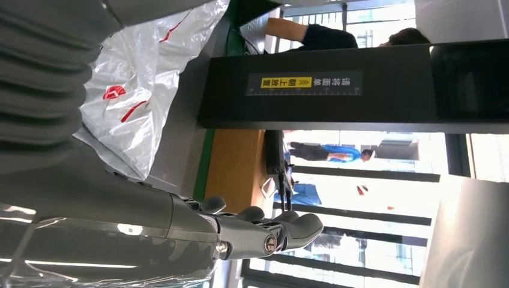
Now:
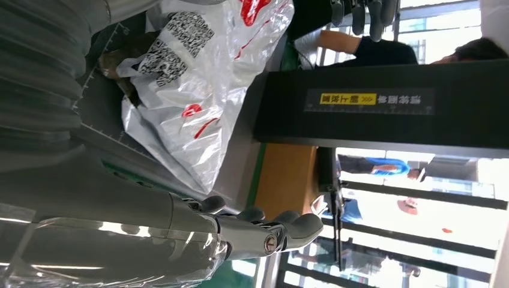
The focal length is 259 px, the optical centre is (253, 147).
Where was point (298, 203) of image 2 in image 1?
[248, 187]
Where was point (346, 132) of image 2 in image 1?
[286, 114]
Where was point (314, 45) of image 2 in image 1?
[262, 32]
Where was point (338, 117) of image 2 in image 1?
[278, 100]
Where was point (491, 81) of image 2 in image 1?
[407, 63]
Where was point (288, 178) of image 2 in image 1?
[238, 163]
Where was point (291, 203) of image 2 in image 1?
[241, 187]
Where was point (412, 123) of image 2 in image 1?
[343, 103]
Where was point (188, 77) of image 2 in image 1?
[105, 57]
